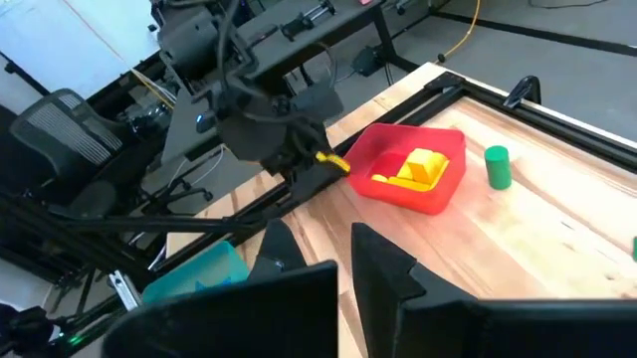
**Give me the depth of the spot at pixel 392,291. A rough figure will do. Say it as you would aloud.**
seven centimetres

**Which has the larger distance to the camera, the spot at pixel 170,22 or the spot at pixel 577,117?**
the spot at pixel 577,117

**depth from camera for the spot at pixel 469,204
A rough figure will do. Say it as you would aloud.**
forty-seven centimetres

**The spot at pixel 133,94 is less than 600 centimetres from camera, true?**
yes

